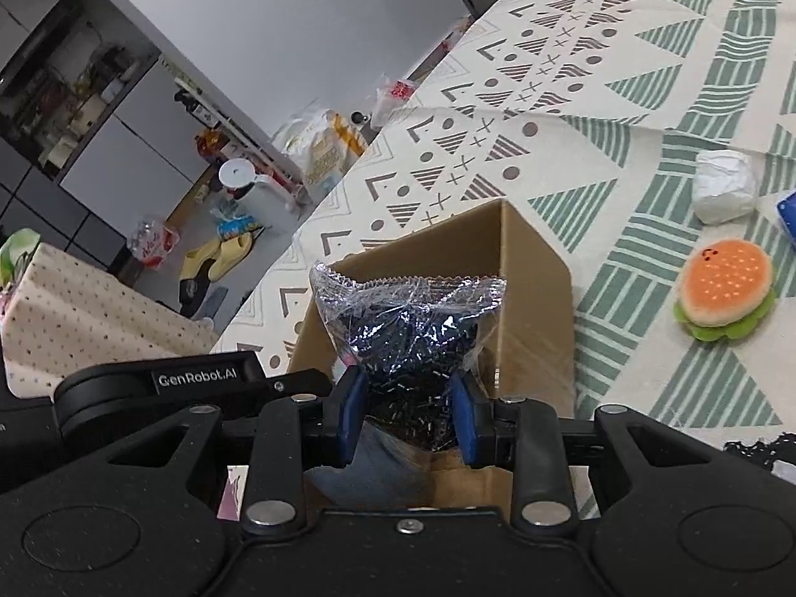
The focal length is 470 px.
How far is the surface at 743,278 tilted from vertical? roughly 85 deg
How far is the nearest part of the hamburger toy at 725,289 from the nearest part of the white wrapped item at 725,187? roughly 3.3 cm
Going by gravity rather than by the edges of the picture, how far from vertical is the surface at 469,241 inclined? roughly 10 deg
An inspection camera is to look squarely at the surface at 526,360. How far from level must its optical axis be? roughly 6 deg
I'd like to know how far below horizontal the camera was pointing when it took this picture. roughly 39 deg
